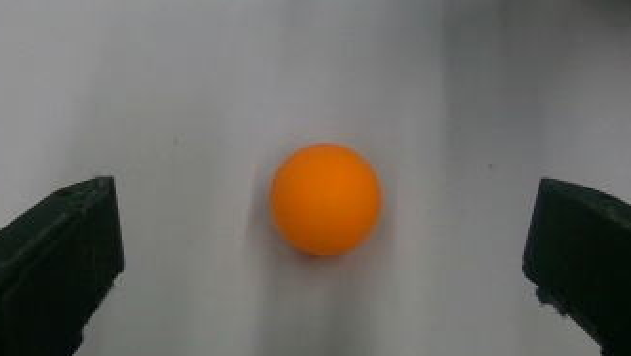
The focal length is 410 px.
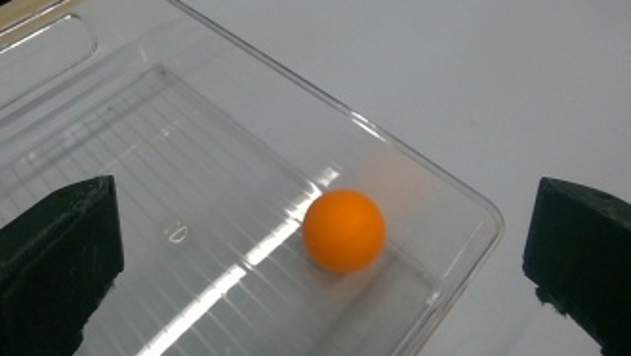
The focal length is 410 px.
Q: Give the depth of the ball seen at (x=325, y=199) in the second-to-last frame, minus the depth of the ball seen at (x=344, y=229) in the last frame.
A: -0.055m
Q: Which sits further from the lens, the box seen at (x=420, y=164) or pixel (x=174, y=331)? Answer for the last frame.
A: the box seen at (x=420, y=164)
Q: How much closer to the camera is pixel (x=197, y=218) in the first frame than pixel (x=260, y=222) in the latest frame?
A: 0.066m
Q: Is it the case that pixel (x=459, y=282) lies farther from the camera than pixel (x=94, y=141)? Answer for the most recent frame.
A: no
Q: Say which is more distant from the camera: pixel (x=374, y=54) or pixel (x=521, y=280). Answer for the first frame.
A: pixel (x=374, y=54)
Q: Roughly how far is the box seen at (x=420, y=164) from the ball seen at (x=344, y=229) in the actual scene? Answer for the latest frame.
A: 0.089m
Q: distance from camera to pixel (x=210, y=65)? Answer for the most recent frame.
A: 0.305m
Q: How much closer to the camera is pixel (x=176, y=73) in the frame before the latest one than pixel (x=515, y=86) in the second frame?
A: 0.103m
